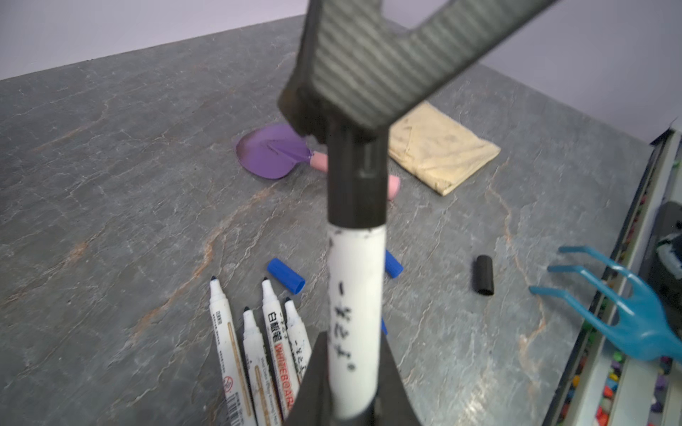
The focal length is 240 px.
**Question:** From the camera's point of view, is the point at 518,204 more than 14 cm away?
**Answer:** yes

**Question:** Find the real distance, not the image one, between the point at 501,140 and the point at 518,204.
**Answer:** approx. 11.8 cm

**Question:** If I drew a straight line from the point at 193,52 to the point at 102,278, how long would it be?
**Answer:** approx. 40.3 cm

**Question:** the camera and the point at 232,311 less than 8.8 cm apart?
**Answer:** no

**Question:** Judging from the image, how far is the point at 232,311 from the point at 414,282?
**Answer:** approx. 16.0 cm

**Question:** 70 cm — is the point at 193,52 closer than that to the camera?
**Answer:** yes

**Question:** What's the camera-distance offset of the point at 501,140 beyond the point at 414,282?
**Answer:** approx. 13.4 cm

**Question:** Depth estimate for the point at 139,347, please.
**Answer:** approx. 17.9 cm

